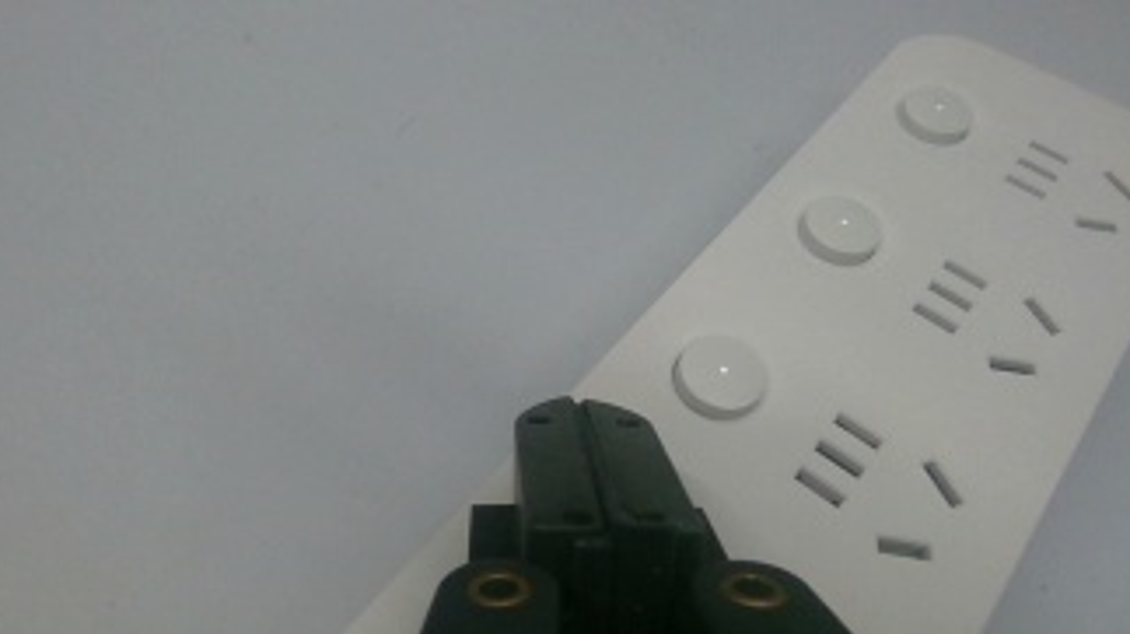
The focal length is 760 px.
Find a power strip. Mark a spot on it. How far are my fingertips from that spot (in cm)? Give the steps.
Where the fingertips would meet: pixel (552, 478), depth ≈ 11.2 cm
Power strip: pixel (865, 366), depth ≈ 13.0 cm
Ahead = object depth - fingertip depth = 13.0 - 11.2 = 1.8 cm
Right of the fingertips ≈ 5.5 cm
Down from the fingertips ≈ -1.8 cm
Distance = √(ahead² + right² + down²) = √(1.8² + 5.5² + (-1.8)²) = 6.1 cm
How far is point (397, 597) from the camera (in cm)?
9.1
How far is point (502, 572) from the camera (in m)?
0.07
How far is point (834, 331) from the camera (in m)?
0.13
